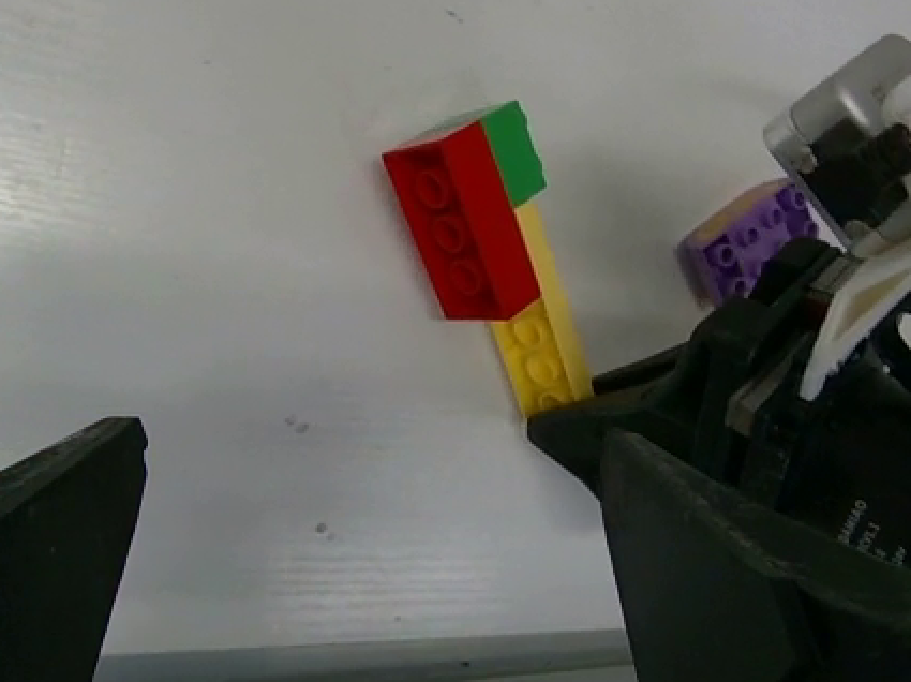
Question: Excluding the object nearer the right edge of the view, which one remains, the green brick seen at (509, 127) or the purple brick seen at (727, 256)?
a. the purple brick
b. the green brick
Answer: b. the green brick

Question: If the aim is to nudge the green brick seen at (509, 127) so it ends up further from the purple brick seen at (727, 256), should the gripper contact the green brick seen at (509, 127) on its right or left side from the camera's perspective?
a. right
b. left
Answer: a. right

